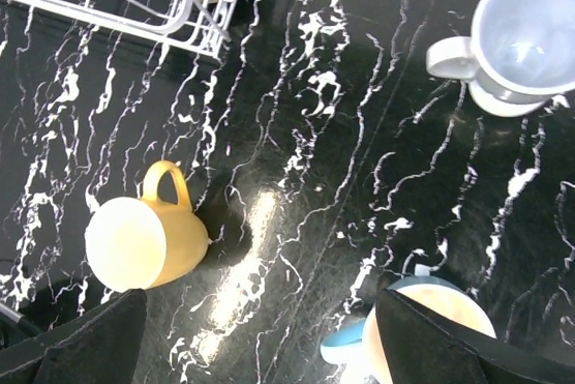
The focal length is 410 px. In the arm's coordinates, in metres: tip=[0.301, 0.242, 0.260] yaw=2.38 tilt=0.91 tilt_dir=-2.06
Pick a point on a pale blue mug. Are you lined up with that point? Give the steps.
Pale blue mug: pixel (535, 45)
Where the gripper would land, going straight down: (349, 264)
Gap right in the image ≈ 0.145 m
Gap up in the image ≈ 0.171 m
Image right, in the arm's axes = (cos(yaw), sin(yaw)) = (cos(2.38), sin(2.38)) = (-0.724, 0.690)
Image up, in the arm's axes = (-sin(yaw), cos(yaw)) = (-0.690, -0.724)
Move = gap right × image right + gap up × image up = 0.145 × (-0.724, 0.690) + 0.171 × (-0.690, -0.724) = (-0.223, -0.024) m
Goal = tip + move = (0.301, 0.242) + (-0.223, -0.024) = (0.078, 0.218) m
Length of the move = √((-0.223)² + (-0.024)²) = 0.224 m
Lined up (within 0.02 m)? 0.224 ≥ 0.02, so no
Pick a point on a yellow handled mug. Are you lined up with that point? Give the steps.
Yellow handled mug: pixel (147, 241)
Where the gripper would land, going straight down: (349, 264)
Gap right in the image ≈ -0.152 m
Gap up in the image ≈ 0.022 m
Image right, in the arm's axes = (cos(yaw), sin(yaw)) = (cos(2.38), sin(2.38)) = (-0.724, 0.690)
Image up, in the arm's axes = (-sin(yaw), cos(yaw)) = (-0.690, -0.724)
Move = gap right × image right + gap up × image up = -0.152 × (-0.724, 0.690) + 0.022 × (-0.690, -0.724) = (0.095, -0.121) m
Goal = tip + move = (0.301, 0.242) + (0.095, -0.121) = (0.396, 0.121) m
Length of the move = √(0.095² + (-0.121)²) = 0.154 m
Lined up (within 0.02 m)? 0.154 ≥ 0.02, so no
